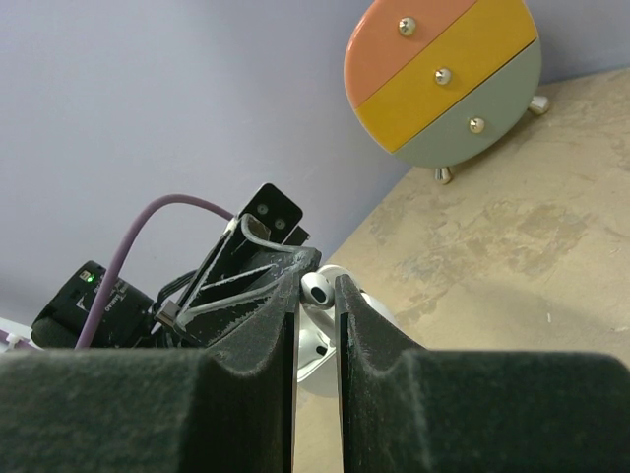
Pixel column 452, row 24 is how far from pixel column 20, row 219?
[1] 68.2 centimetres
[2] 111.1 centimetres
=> [1] 68.2 centimetres
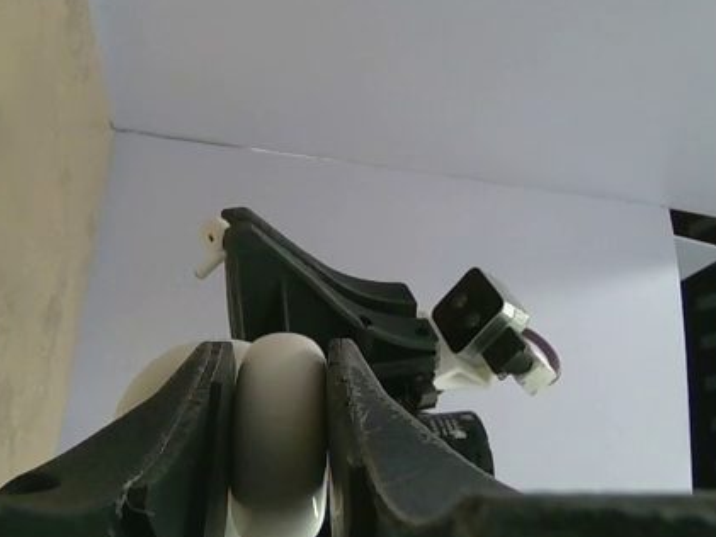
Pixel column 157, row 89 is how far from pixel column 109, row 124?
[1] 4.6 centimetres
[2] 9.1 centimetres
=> [2] 9.1 centimetres
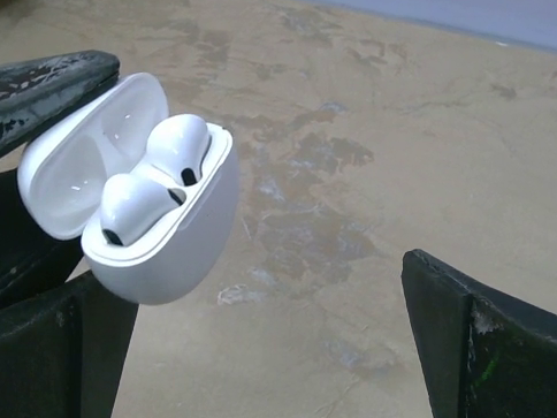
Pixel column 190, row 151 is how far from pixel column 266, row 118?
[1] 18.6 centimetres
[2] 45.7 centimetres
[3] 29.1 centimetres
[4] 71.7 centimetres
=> [3] 29.1 centimetres
